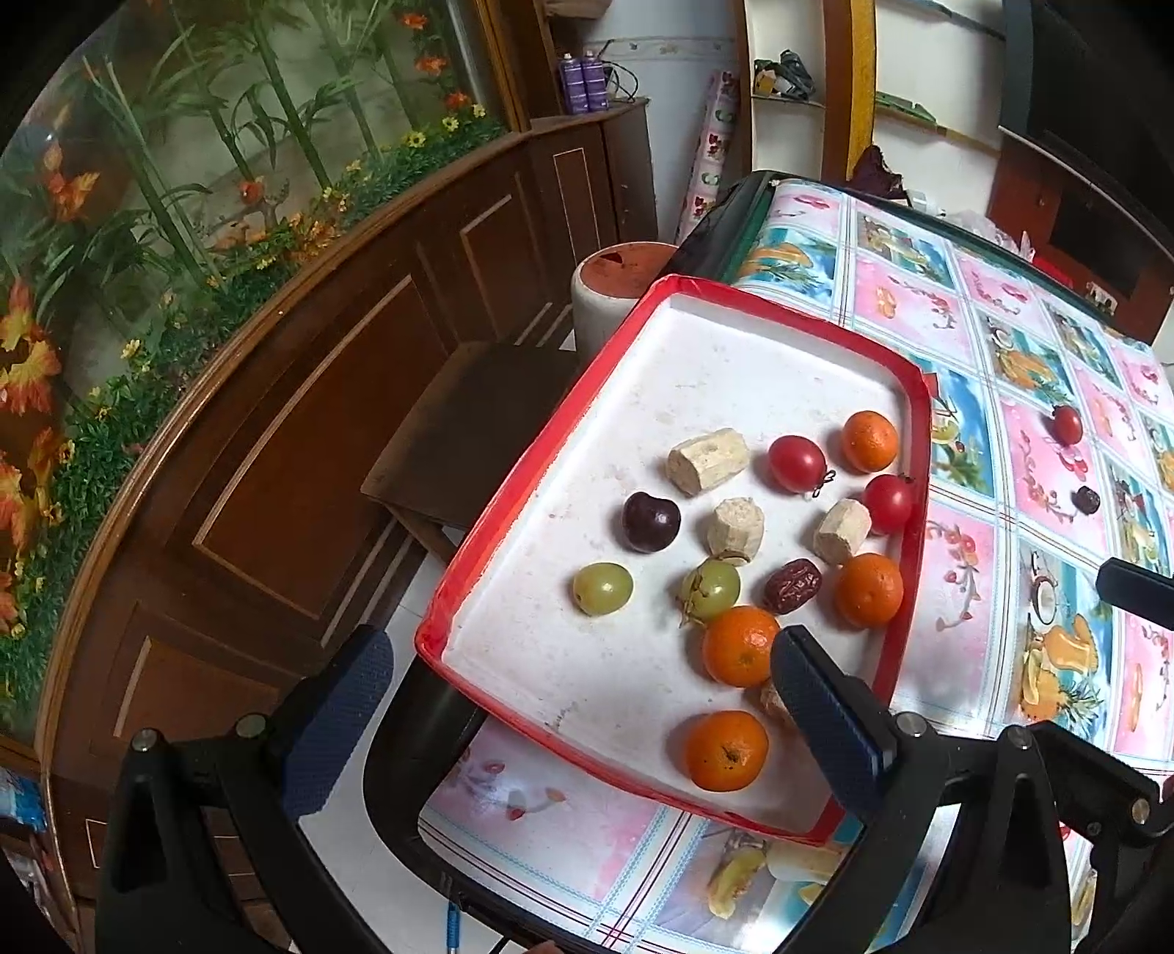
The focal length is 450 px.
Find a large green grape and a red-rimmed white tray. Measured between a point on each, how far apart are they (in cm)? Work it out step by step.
Large green grape: pixel (601, 588), depth ~ 19.7 cm
Red-rimmed white tray: pixel (605, 690), depth ~ 19.1 cm
Offset in the image plane ~ 4.7 cm
Depth offset = 19.7 - 19.1 = 0.6 cm
Distance = sqrt(offset in the image plane**2 + depth offset**2) = sqrt(4.7**2 + 0.6**2) = 4.7 cm
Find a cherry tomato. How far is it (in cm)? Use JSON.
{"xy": [886, 498], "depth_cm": 19.8}
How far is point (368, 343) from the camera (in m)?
0.785
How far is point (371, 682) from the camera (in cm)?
9.1
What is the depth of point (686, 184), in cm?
140.3
